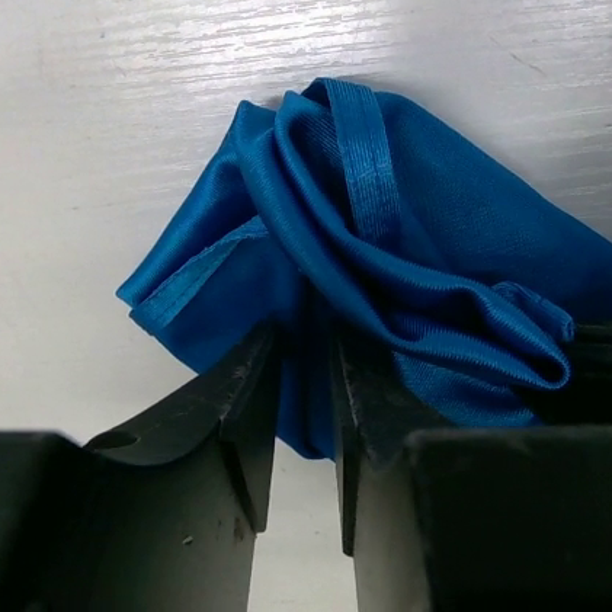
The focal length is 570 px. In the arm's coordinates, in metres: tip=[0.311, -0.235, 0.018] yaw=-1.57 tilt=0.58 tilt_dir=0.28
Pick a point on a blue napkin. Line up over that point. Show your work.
Blue napkin: at (339, 205)
Where the gripper would land: (303, 333)
Gap right in the picture ≈ 0.013 m
Gap up in the picture ≈ 0.039 m
Picture right, in the arm's axes = (cos(yaw), sin(yaw)) = (cos(-1.57), sin(-1.57)) = (0.001, -1.000)
Picture up, in the arm's axes = (-sin(yaw), cos(yaw)) = (1.000, 0.001)
Move = gap right × picture right + gap up × picture up = 0.013 × (0.001, -1.000) + 0.039 × (1.000, 0.001) = (0.039, -0.013) m
Goal = tip + move = (0.311, -0.235) + (0.039, -0.013) = (0.350, -0.248) m
Distance to move = √(0.039² + (-0.013)²) = 0.041 m
Already lined up (within 0.02 m)? 0.041 ≥ 0.02, so no
